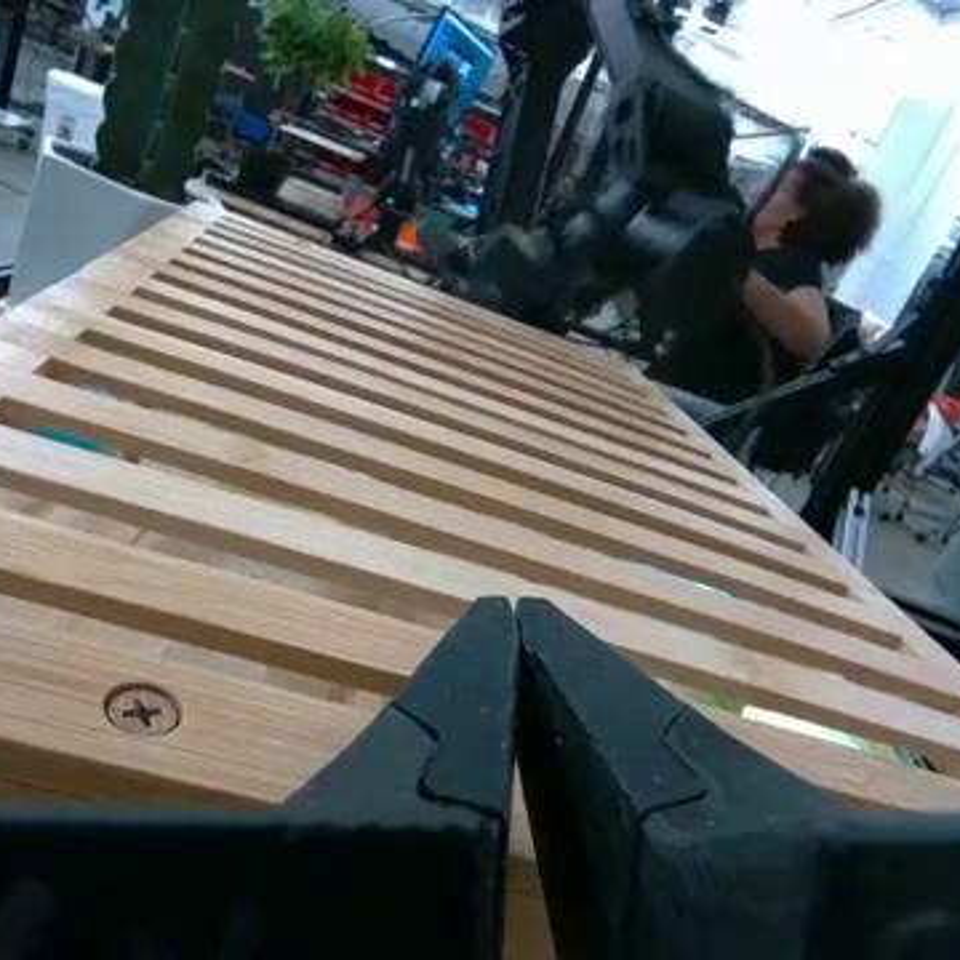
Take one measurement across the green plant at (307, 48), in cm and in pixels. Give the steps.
Physical size ≈ 22.6 cm
Edges: (262, 48), (369, 48)
Size in the image = 369 − 262 = 107 px
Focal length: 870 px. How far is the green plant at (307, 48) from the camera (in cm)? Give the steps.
Depth = focal length × physical size / size in the image = 870 × 22.6 / 107 = 183.8 cm
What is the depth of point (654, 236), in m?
0.509
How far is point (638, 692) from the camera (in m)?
0.077
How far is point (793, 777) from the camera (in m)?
0.063
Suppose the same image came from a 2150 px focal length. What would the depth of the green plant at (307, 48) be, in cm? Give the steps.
Depth = focal length × physical size / size in the image = 2150 × 22.6 / 107 = 454.1 cm
